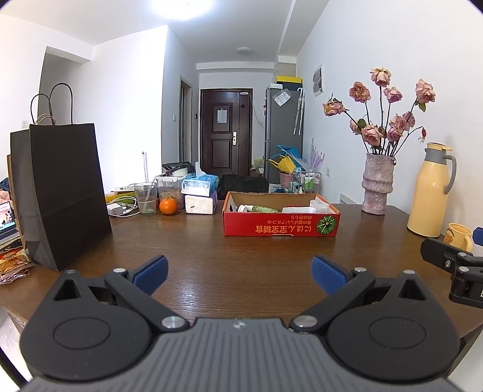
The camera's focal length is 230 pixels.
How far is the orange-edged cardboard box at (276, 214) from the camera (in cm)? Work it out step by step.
Physical size ~ 32.8 cm
Edges: (222, 213), (340, 216)
Size in pixels = sqrt((340 - 222)**2 + (216 - 213)**2) = 118 px
Depth = focal length * physical size / size in pixels = 230 * 32.8 / 118 = 63.9 cm
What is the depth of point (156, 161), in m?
2.935
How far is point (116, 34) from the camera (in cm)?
231.2
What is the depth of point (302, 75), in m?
3.039
